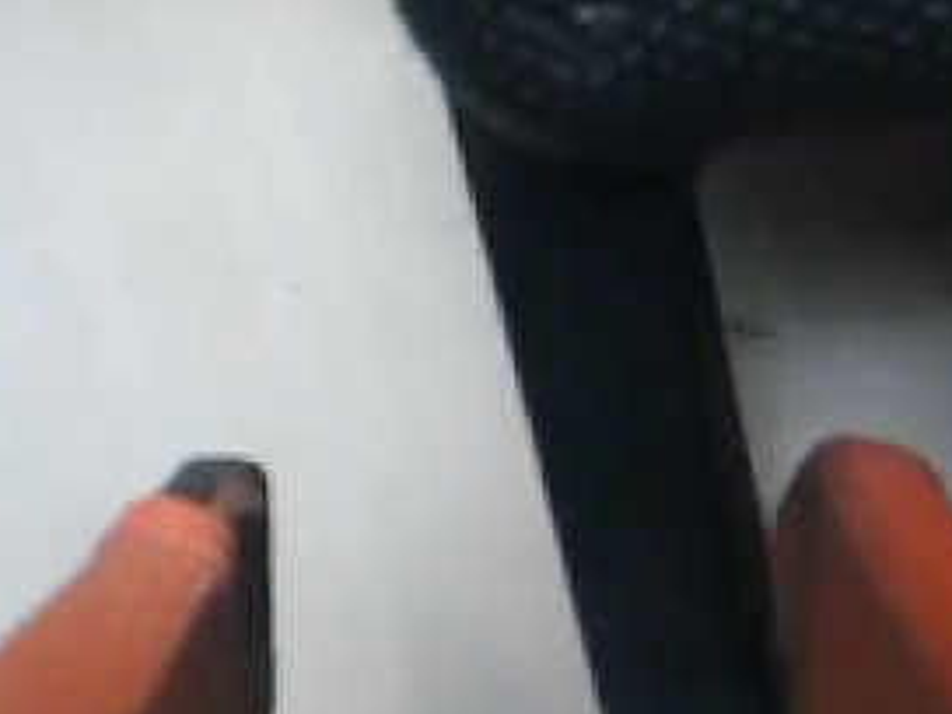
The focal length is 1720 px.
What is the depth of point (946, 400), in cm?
15.7
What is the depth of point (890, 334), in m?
0.155
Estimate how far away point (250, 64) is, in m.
0.154
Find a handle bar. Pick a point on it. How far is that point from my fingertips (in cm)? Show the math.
Where the fingertips would meet: at (540, 580), depth ≈ 12.0 cm
Handle bar: at (589, 302), depth ≈ 11.8 cm
Ahead = object depth − fingertip depth = 11.8 − 12.0 = -0.2 cm
Right of the fingertips ≈ 0.3 cm
Down from the fingertips ≈ -2.0 cm
Total distance = √(ahead² + right² + down²) = √((-0.2)² + 0.3² + (-2.0)²) = 2.0 cm
